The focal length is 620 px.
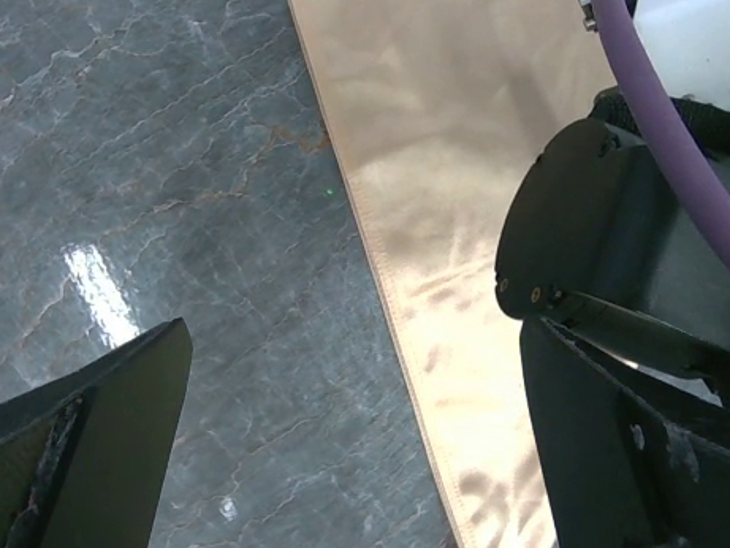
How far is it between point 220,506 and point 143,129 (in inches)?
7.95

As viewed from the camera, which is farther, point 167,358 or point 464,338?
point 464,338

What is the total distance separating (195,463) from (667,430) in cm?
29.1

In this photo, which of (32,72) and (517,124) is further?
(517,124)

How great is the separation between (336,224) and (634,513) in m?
0.253

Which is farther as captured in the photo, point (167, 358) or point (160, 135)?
point (160, 135)

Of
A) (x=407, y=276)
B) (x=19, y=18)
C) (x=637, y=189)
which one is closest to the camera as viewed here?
(x=637, y=189)

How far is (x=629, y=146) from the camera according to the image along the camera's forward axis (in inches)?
5.51

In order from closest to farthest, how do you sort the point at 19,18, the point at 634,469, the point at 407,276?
the point at 634,469, the point at 19,18, the point at 407,276

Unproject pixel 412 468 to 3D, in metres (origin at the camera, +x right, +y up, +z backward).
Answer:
(0.028, -0.113, -0.365)

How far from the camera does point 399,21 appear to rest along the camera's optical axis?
0.320m

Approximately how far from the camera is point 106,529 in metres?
0.101

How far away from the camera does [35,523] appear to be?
7.9 centimetres

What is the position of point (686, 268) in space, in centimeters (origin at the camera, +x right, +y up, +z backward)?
(6.6, 0.1, -12.7)

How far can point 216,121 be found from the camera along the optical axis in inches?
12.00

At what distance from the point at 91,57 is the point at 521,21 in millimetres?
224

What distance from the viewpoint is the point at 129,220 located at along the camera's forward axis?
0.989 ft

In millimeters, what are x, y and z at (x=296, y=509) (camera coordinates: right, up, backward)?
(-38, -131, -350)

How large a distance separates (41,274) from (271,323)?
0.114m

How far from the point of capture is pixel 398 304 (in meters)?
0.345

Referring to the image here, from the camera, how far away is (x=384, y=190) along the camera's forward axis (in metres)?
0.332

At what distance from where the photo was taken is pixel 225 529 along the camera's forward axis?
340 mm

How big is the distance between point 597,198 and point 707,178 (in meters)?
0.025
